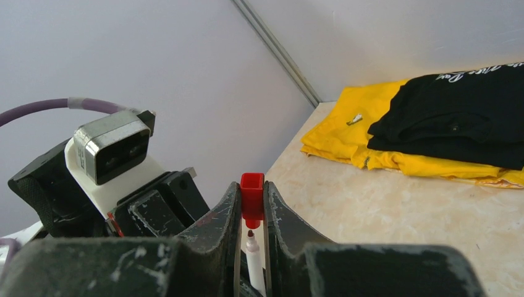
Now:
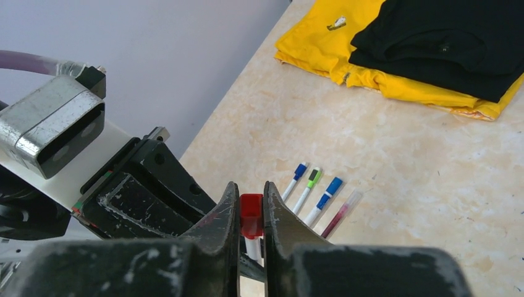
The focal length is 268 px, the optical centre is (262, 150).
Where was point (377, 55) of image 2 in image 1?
[391, 138]
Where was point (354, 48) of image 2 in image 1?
[371, 136]
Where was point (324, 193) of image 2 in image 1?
hidden
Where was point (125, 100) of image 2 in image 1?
hidden
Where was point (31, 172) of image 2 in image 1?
[87, 179]
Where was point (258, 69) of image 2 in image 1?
[287, 162]
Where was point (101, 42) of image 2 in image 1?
[155, 139]
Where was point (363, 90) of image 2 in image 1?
[385, 172]
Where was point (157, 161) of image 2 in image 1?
[181, 186]
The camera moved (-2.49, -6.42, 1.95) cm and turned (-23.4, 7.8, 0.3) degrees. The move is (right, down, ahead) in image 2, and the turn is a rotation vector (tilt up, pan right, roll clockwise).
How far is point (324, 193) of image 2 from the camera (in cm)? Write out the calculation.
Same point in image 1: hidden, so can't triangulate
Depth: about 46.4 cm
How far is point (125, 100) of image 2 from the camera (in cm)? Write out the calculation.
Same point in image 1: hidden, so can't triangulate
Depth: about 68.1 cm
